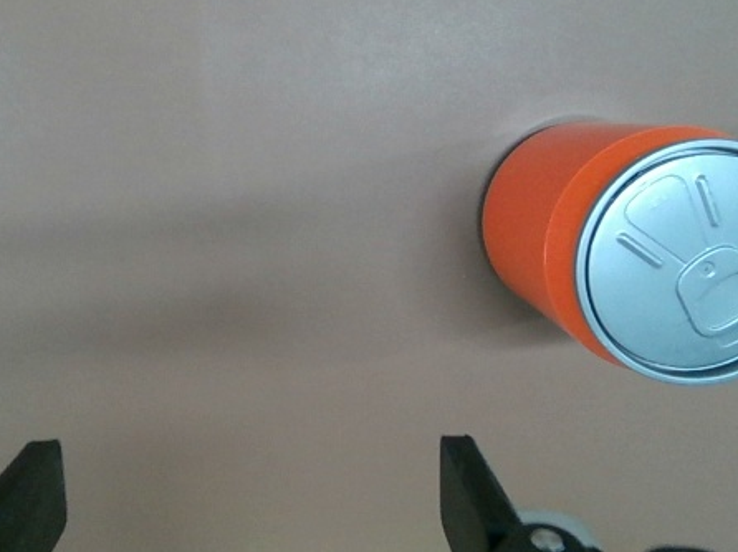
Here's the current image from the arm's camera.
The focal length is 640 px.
What distance lies between the grey pull-tab lid at (697, 276) and the tips of the gripper in m? Leave out the unit.
0.373
